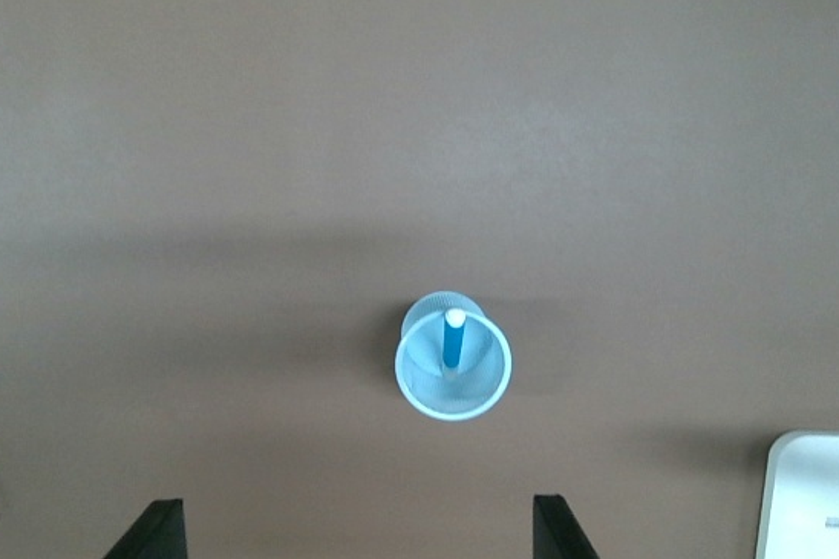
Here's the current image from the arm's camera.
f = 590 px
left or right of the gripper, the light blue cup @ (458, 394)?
right
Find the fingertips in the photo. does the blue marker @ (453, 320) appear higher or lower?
higher
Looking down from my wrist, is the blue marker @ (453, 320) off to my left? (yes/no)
no
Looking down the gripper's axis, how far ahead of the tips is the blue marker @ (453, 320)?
about 0.279 m
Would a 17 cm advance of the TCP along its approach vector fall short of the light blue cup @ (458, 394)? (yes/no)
yes
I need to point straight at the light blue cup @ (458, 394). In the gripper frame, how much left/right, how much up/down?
right 0.065 m, then down 0.067 m
